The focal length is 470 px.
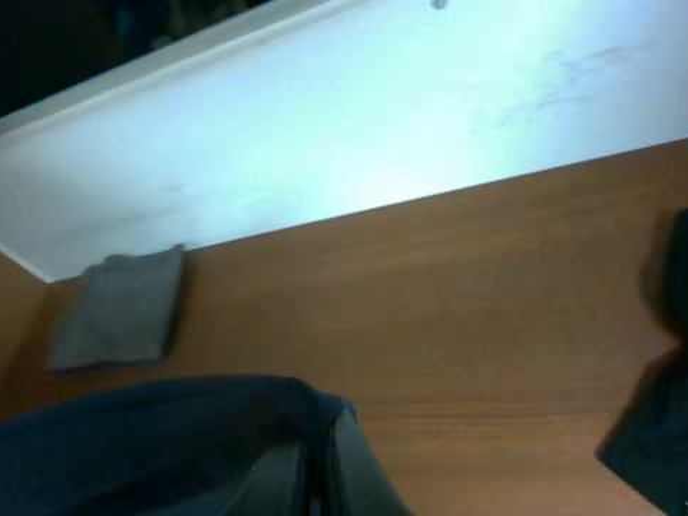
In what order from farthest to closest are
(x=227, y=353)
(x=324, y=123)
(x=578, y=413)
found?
(x=227, y=353) > (x=324, y=123) > (x=578, y=413)

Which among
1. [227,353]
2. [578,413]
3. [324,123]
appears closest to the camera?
[578,413]

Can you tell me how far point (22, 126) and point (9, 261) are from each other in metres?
0.431

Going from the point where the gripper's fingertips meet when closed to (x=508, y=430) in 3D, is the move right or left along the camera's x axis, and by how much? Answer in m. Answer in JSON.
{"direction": "right", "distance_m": 0.206}

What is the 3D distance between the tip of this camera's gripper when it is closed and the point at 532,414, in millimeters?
565

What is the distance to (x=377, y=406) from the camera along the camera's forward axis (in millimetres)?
654

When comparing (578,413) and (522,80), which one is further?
(522,80)

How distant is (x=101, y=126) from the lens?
753 mm

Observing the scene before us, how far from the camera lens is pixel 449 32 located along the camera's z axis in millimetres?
623

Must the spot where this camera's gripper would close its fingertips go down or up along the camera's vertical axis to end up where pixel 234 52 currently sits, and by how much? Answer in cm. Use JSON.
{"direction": "up", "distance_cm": 32.8}

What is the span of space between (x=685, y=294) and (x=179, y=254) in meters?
0.848

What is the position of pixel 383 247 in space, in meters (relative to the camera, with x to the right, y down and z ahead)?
(0.067, -0.019, 0.821)

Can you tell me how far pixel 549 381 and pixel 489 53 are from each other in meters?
0.441

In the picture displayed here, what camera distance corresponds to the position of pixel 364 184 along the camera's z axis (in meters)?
0.841

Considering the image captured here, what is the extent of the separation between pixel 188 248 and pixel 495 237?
0.633 m

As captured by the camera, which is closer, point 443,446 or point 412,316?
point 443,446

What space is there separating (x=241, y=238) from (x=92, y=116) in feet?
1.177

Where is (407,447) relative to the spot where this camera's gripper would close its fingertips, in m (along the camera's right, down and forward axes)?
(0.088, 0.212, 0.514)

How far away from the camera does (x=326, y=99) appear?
2.316 feet

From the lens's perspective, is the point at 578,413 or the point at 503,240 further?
the point at 503,240

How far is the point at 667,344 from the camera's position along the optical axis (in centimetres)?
58.1

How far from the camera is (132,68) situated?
70.9cm

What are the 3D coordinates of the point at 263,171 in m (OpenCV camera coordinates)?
(-0.145, -0.154, 0.821)

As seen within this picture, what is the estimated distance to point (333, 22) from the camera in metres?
0.615

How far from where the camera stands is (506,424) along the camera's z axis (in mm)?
586

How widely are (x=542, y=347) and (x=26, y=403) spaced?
3.162ft

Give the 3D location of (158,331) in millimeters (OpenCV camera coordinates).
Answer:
(-349, 139, 852)
